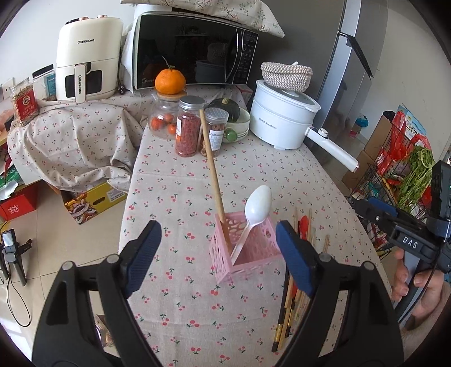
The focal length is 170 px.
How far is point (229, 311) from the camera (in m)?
0.202
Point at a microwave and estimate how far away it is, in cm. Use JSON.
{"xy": [194, 56], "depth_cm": 46.2}
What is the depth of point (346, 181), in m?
1.033
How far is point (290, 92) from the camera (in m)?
0.476
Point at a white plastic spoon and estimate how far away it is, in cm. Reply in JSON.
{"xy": [258, 207], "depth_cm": 21.3}
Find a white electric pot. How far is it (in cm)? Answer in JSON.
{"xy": [282, 118], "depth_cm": 46.9}
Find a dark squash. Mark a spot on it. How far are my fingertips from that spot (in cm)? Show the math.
Where the fingertips would meet: pixel (217, 222), depth ≈ 13.1 cm
Dark squash: pixel (234, 118), depth ≈ 48.5 cm
Forward = object depth − fingertip depth = 48.5 − 13.1 = 35.4 cm
Right of the fingertips ≈ 4.8 cm
Down from the fingertips ≈ -20.5 cm
Distance = √(forward² + right² + down²) = √(35.4² + 4.8² + (-20.5)²) = 41.2 cm
